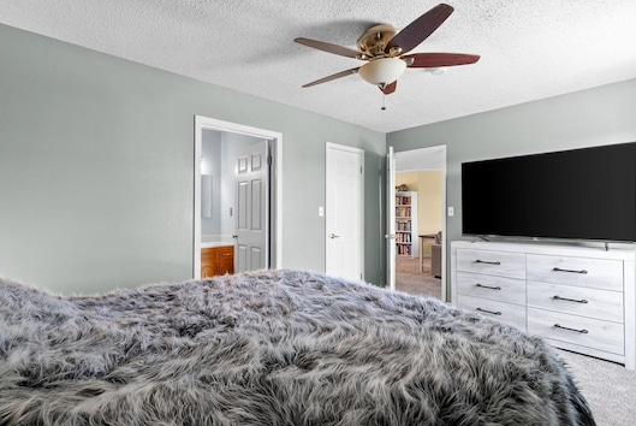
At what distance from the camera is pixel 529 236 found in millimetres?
3254

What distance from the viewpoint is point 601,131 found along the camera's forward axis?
9.77 feet

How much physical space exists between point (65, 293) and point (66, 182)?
0.78 m

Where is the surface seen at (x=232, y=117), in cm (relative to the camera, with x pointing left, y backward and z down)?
(82, -333, -94)

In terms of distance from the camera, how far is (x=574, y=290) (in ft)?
9.01

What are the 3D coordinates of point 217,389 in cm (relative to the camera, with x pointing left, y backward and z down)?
(22, -77, 39)

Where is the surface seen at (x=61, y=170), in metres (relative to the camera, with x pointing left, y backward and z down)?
(1.80, -2.48, -0.30)

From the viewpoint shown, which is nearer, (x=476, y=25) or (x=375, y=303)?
(x=375, y=303)

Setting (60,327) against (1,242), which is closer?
(60,327)

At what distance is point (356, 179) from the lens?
4.54 metres

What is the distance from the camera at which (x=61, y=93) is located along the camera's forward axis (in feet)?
8.13

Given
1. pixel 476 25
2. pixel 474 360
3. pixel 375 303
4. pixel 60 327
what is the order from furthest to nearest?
1. pixel 476 25
2. pixel 375 303
3. pixel 60 327
4. pixel 474 360

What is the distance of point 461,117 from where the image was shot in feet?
13.1

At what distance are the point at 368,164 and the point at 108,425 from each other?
434 centimetres

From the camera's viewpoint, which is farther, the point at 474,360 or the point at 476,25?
the point at 476,25

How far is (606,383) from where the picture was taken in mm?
2292

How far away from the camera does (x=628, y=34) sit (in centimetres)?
208

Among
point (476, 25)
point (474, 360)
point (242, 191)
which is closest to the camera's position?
point (474, 360)

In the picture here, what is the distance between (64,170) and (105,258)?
2.26 feet

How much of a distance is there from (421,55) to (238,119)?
1.96 meters

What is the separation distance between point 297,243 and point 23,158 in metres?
2.40

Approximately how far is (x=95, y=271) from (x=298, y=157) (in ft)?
7.23

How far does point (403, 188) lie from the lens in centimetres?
900
